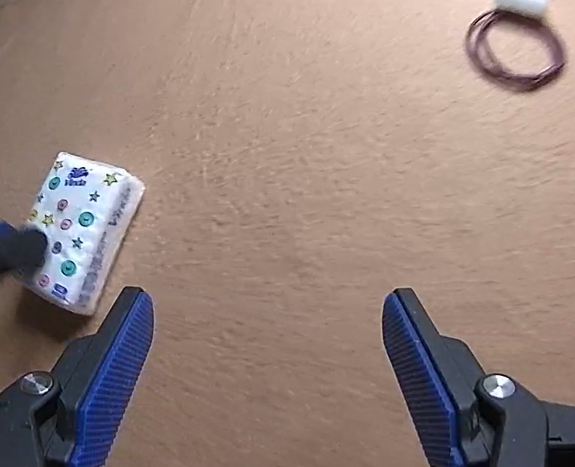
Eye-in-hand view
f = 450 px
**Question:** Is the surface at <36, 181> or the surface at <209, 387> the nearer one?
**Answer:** The surface at <209, 387>.

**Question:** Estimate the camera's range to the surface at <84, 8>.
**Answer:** Approximately 12.3 inches.

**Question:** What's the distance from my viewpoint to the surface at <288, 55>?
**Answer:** Approximately 9.2 inches.

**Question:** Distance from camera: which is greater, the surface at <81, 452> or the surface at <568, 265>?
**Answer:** The surface at <568, 265>.

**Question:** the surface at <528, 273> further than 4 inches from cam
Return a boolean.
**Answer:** True

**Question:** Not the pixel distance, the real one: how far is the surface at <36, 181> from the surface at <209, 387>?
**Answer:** Approximately 7.0 inches.

